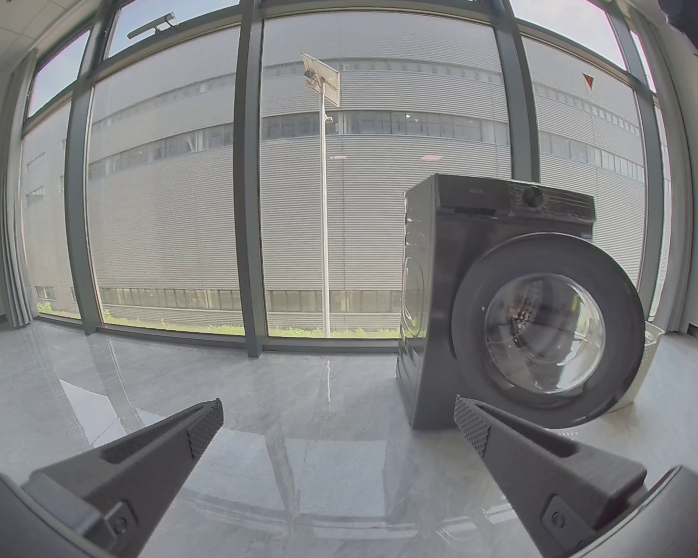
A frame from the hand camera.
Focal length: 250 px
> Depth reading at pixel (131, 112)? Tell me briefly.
From the viewpoint of this photo, pixel (131, 112) is 1047 mm away.
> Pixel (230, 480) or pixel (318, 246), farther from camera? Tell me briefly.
Checking pixel (230, 480) against pixel (318, 246), the farther from the camera turns out to be pixel (318, 246).
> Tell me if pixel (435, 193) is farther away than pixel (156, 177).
no
